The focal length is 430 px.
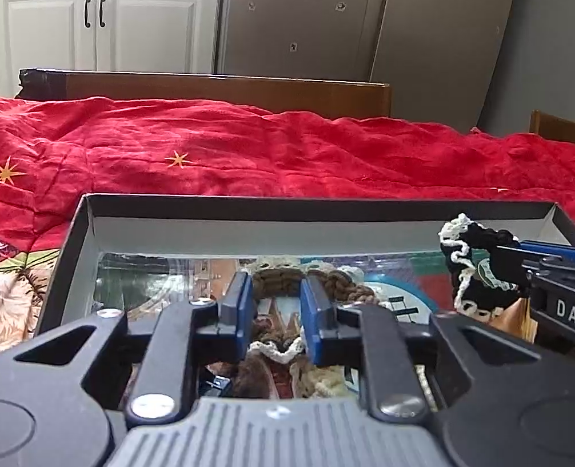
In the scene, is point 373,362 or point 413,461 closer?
point 413,461

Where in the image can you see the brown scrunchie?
(330,284)

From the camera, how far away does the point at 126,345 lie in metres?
0.09

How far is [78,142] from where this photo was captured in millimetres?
317

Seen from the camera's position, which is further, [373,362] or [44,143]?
[44,143]

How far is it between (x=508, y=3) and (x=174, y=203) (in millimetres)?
1419

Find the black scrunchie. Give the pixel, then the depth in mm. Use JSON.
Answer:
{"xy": [483, 272], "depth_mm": 203}

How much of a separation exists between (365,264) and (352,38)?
3.576 feet

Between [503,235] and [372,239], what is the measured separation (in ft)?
0.26

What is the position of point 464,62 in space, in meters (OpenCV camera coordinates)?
(0.595, -0.553, 1.245)

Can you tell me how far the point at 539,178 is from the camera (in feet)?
1.29

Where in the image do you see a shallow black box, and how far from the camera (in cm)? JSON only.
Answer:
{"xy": [319, 208], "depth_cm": 24.2}

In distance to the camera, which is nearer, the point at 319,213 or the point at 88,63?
the point at 319,213

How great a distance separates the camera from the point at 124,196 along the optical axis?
0.706 feet

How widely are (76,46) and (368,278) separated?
155.6 cm

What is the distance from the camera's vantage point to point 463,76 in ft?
4.19

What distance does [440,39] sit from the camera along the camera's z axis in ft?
3.88

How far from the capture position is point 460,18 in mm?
1146

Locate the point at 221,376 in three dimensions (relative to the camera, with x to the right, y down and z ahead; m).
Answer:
(-0.024, 0.054, 0.151)

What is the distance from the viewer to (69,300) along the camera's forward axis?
0.18 meters
